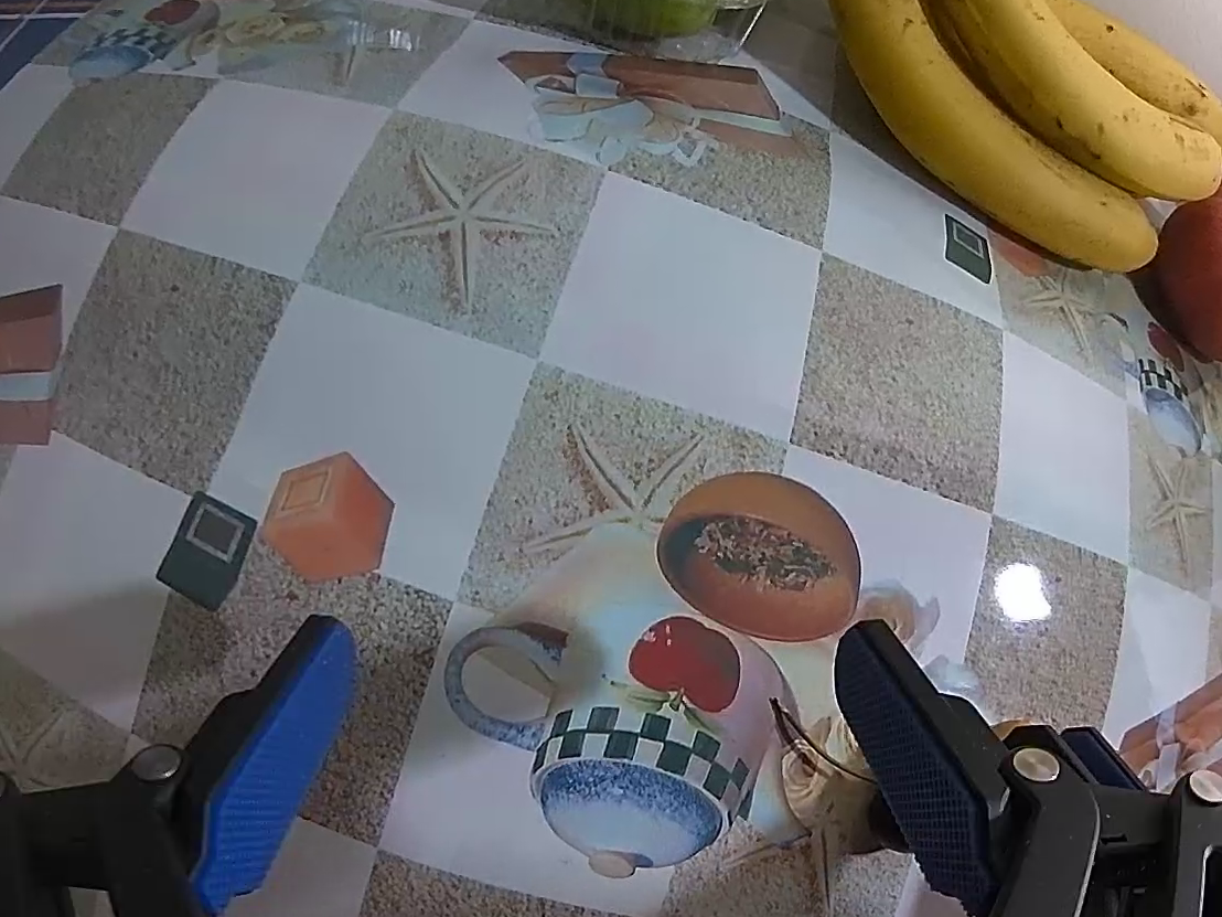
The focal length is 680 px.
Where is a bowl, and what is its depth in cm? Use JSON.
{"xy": [754, 551], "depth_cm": 16.0}
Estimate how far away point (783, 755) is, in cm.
14.6
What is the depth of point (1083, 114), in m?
0.164
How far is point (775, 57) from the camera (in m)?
0.223
